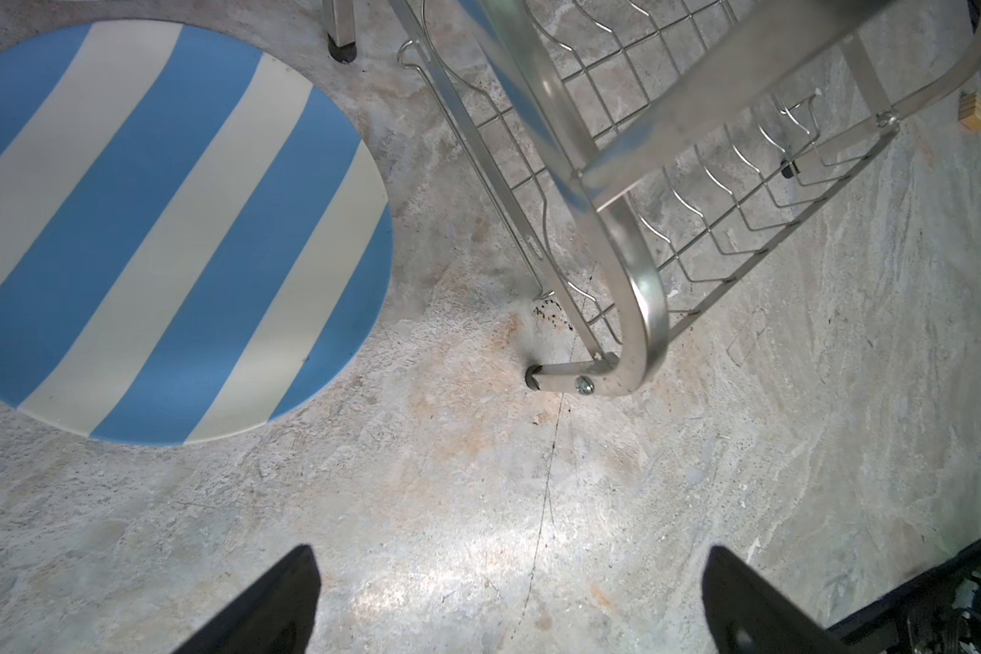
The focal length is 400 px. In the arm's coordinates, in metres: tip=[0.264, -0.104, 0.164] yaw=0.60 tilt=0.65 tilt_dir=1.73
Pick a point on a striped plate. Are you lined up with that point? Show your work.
Striped plate: pixel (170, 213)
Where the gripper would land if lowered vertically: (426, 453)
Gap right in the picture ≈ -0.134 m
Gap up in the picture ≈ 0.122 m
Picture right, in the arm's axes = (cos(yaw), sin(yaw)) = (cos(0.60), sin(0.60)) = (0.825, 0.565)
Picture up, in the arm's axes = (-sin(yaw), cos(yaw)) = (-0.565, 0.825)
Move = gap right · picture right + gap up · picture up = -0.134 · (0.825, 0.565) + 0.122 · (-0.565, 0.825) = (-0.179, 0.025) m
New position = tip + move = (0.264, -0.104) + (-0.179, 0.025) = (0.085, -0.079) m
Distance to move = √((-0.179)² + 0.025²) = 0.181 m
Lined up (within 0.02 m)? 0.181 ≥ 0.02, so no
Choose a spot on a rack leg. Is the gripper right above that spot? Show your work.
Rack leg: pixel (345, 37)
Where the gripper would land if lowered vertically: (426, 453)
Gap right in the picture ≈ -0.053 m
Gap up in the picture ≈ 0.225 m
Picture right, in the arm's axes = (cos(yaw), sin(yaw)) = (cos(0.60), sin(0.60)) = (0.825, 0.565)
Picture up, in the arm's axes = (-sin(yaw), cos(yaw)) = (-0.565, 0.825)
Move = gap right · picture right + gap up · picture up = -0.053 · (0.825, 0.565) + 0.225 · (-0.565, 0.825) = (-0.171, 0.156) m
New position = tip + move = (0.264, -0.104) + (-0.171, 0.156) = (0.093, 0.052) m
Distance to move = √((-0.171)² + 0.156²) = 0.231 m
Lined up (within 0.02 m)? 0.231 ≥ 0.02, so no
